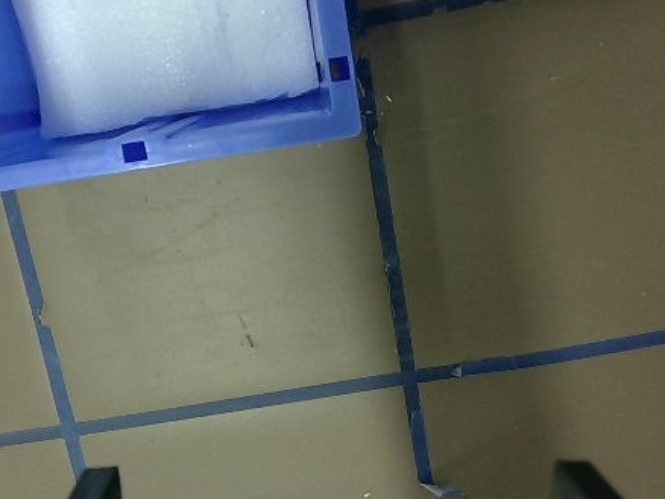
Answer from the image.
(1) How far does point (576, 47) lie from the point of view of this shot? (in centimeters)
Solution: Around 43.8 centimeters.
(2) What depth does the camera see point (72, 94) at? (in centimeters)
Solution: Looks like 39.9 centimeters.
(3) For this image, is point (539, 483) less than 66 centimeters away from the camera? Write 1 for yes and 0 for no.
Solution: 1
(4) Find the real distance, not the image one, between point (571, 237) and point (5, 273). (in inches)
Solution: Around 14.7 inches.
